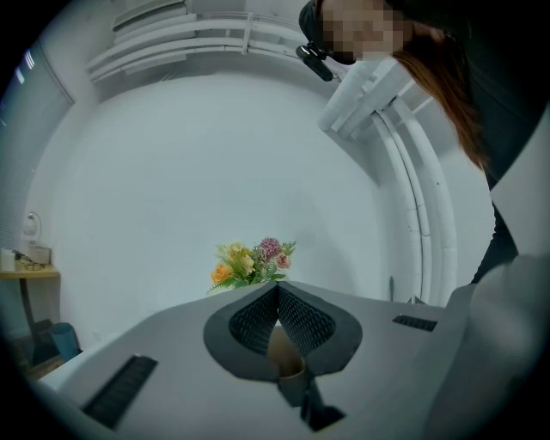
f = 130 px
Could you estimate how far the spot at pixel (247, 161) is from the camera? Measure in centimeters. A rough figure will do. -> Approximately 67 cm.
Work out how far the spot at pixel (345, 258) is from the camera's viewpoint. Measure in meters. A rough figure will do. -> Approximately 0.68 m.
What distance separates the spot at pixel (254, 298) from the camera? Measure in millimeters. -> Approximately 74 mm.
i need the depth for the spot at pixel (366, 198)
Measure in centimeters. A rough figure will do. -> Approximately 83 cm.
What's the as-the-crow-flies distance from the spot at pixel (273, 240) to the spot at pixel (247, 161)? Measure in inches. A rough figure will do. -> Approximately 19 in.
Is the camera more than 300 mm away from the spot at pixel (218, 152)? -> Yep.
